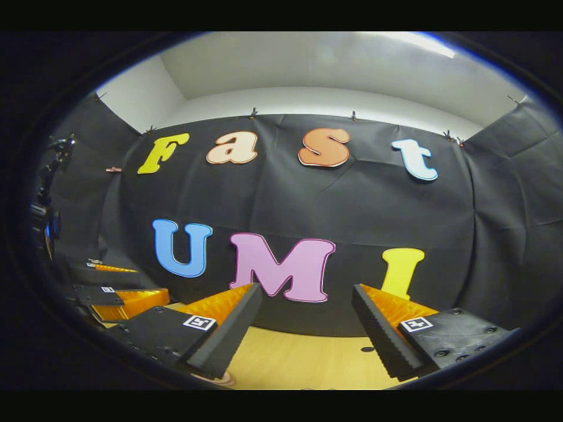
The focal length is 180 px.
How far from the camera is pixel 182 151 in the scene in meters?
0.748

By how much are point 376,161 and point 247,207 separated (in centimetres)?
52.8

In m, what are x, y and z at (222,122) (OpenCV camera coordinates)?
(-0.328, -0.532, 0.769)

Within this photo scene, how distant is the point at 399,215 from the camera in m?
0.530

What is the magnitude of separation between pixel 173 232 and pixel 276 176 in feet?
1.742

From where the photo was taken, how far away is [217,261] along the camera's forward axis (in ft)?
2.086

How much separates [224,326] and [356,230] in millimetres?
562

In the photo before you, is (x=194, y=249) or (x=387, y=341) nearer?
(x=387, y=341)

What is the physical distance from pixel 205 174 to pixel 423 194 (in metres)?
0.911

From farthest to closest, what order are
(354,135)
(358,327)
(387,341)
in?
1. (354,135)
2. (358,327)
3. (387,341)

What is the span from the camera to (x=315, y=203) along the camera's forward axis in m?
0.602

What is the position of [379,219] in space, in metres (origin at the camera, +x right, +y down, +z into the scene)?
(0.333, 0.028, 0.545)

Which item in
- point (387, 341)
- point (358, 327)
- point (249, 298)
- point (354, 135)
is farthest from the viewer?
point (354, 135)

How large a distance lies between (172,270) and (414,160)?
1.209 meters

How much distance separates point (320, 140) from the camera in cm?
66.5

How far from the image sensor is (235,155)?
28.08 inches

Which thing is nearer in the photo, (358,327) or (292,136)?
(358,327)

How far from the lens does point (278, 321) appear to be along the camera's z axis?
1.847ft

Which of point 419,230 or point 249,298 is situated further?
point 419,230

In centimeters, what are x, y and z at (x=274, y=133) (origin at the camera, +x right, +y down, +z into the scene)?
(-4.2, -39.4, 71.8)

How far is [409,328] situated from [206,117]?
128.4 centimetres

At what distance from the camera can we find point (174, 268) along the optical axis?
25.87 inches

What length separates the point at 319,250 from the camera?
56.7 centimetres
